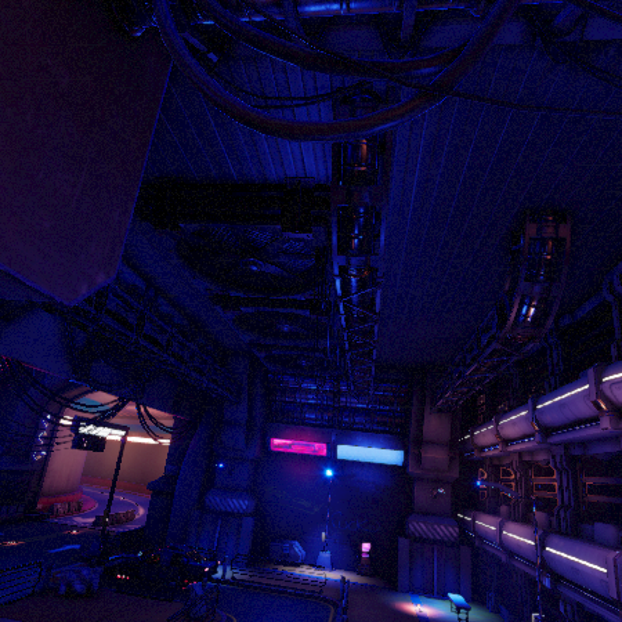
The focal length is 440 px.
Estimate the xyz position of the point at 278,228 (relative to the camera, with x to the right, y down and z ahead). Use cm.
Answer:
(-85, -206, 1125)

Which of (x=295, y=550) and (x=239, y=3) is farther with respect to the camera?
(x=295, y=550)

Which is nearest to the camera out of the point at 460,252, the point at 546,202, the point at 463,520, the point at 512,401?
the point at 546,202

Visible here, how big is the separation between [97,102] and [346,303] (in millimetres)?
7126

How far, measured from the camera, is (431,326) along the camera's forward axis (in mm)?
20505

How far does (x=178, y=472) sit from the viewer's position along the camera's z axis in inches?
1219

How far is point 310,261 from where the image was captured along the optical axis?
14175mm

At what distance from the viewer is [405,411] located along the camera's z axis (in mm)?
30213

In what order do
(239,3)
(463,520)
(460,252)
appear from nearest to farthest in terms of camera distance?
(239,3) < (460,252) < (463,520)

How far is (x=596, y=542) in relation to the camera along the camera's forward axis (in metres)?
13.4

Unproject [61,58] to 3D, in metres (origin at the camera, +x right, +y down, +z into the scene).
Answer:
(-2.91, -2.92, 5.15)

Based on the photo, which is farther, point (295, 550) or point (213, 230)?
point (295, 550)

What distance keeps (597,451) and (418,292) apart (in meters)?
7.73

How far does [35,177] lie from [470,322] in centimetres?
1788

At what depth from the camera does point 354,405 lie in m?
30.6

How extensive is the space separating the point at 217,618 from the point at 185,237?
1476 centimetres

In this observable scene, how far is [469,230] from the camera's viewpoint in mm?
12698

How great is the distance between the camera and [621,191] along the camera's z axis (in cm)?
1058

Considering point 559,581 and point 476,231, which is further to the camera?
point 559,581

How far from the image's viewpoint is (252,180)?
1146cm

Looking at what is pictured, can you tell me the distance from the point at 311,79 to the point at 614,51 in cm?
499

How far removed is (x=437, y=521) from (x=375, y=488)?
504 centimetres

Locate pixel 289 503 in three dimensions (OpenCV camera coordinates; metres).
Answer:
(-1.54, 13.48, 30.34)
